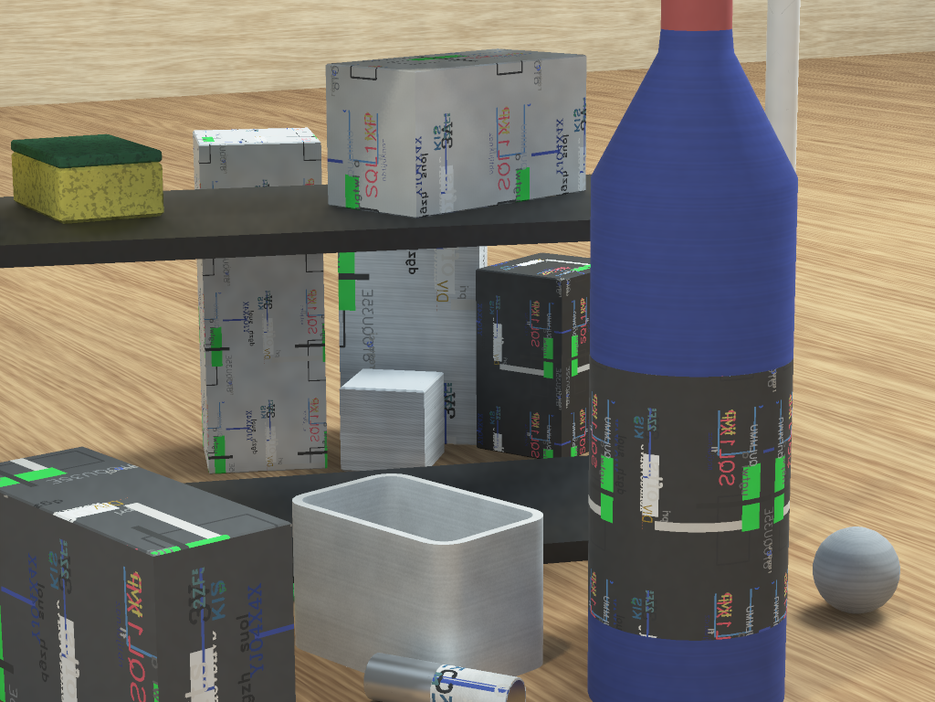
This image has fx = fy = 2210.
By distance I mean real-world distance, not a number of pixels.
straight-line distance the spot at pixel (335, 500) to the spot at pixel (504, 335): 0.34m.
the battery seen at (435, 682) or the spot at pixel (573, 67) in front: The battery seen at (435, 682).
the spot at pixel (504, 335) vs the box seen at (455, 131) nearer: The box seen at (455, 131).
